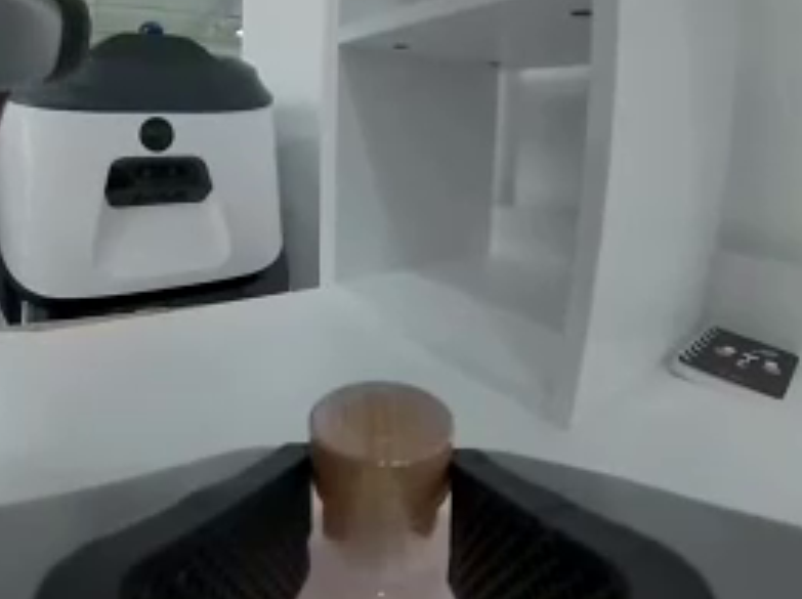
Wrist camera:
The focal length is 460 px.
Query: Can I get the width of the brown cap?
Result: 1.1 inches.
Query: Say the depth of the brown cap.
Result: 3.7 inches.
